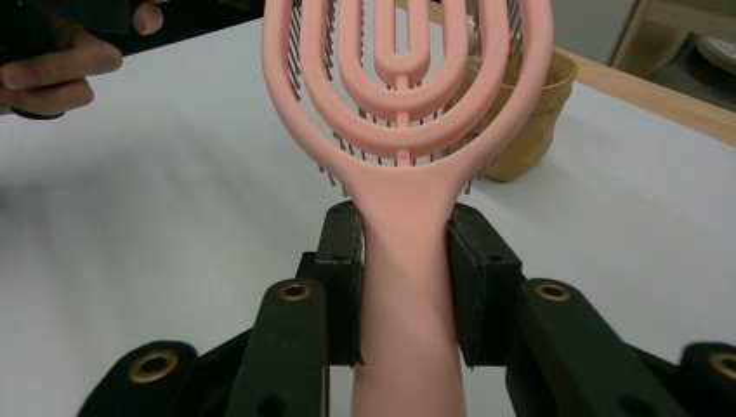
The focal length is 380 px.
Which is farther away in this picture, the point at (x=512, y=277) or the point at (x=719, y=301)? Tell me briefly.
The point at (x=719, y=301) sits farther back.

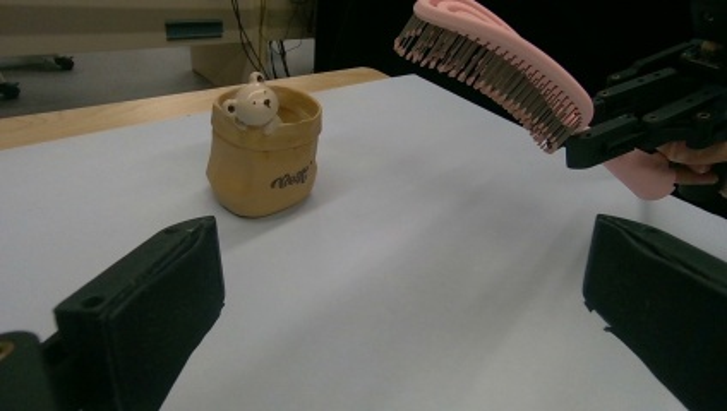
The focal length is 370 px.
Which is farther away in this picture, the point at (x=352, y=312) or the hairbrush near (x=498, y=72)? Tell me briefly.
The point at (x=352, y=312) sits farther back.

